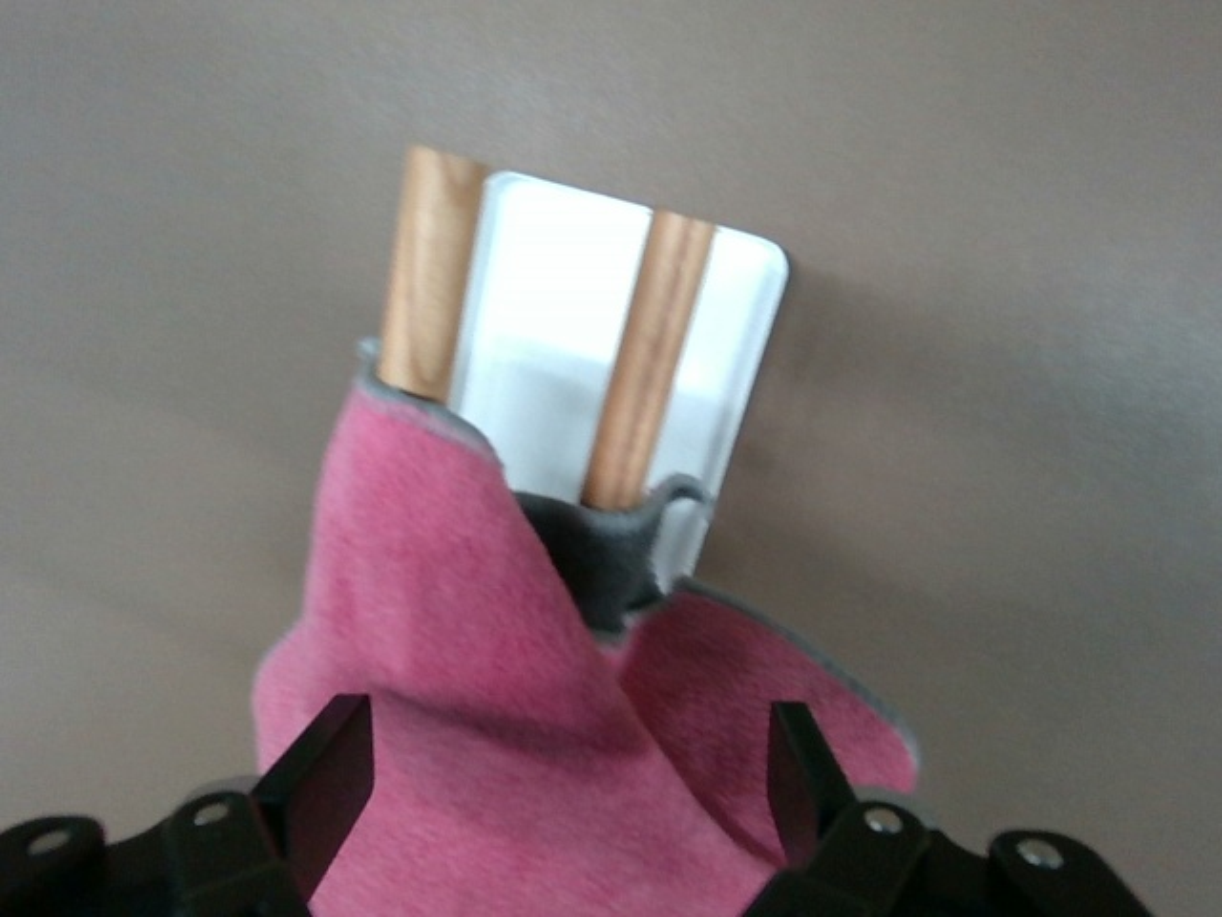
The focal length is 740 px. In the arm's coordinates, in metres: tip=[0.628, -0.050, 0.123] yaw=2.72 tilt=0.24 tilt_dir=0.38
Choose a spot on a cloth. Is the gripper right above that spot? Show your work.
Cloth: pixel (516, 669)
Spot straight below the gripper: (570, 746)
Gap right in the image ≈ -0.007 m
Gap up in the image ≈ 0.024 m
Image right, in the arm's axes = (cos(yaw), sin(yaw)) = (cos(2.72), sin(2.72)) = (-0.912, 0.409)
Image up, in the arm's axes = (-sin(yaw), cos(yaw)) = (-0.409, -0.912)
Move = gap right × image right + gap up × image up = -0.007 × (-0.912, 0.409) + 0.024 × (-0.409, -0.912) = (-0.003, -0.025) m
Goal = tip + move = (0.628, -0.050) + (-0.003, -0.025) = (0.625, -0.075) m
Length of the move = √((-0.003)² + (-0.025)²) = 0.025 m
Lined up (within 0.02 m)? 0.025 ≥ 0.02, so no
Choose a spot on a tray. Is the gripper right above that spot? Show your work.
Tray: pixel (554, 308)
Spot straight below the gripper: (570, 746)
Gap right in the image ≈ -0.031 m
Gap up in the image ≈ 0.089 m
Image right, in the arm's axes = (cos(yaw), sin(yaw)) = (cos(2.72), sin(2.72)) = (-0.912, 0.409)
Image up, in the arm's axes = (-sin(yaw), cos(yaw)) = (-0.409, -0.912)
Move = gap right × image right + gap up × image up = -0.031 × (-0.912, 0.409) + 0.089 × (-0.409, -0.912) = (-0.008, -0.094) m
Goal = tip + move = (0.628, -0.050) + (-0.008, -0.094) = (0.620, -0.144) m
Length of the move = √((-0.008)² + (-0.094)²) = 0.094 m
Lined up (within 0.02 m)? 0.094 ≥ 0.02, so no
